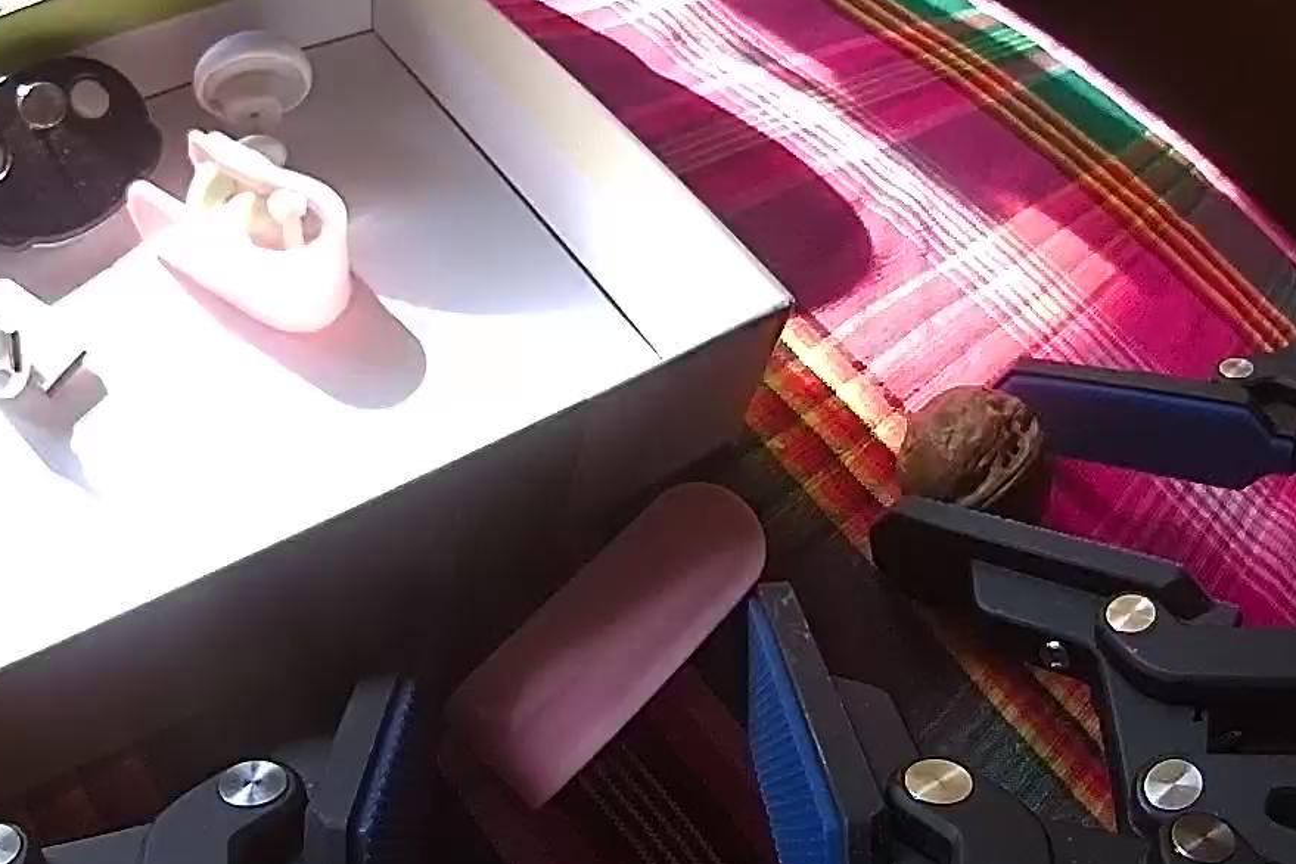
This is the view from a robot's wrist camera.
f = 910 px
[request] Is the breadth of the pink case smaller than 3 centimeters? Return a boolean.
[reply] True
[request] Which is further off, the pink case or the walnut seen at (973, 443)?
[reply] My answer is the walnut.
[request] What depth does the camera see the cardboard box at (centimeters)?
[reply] Roughly 13.2 centimeters.
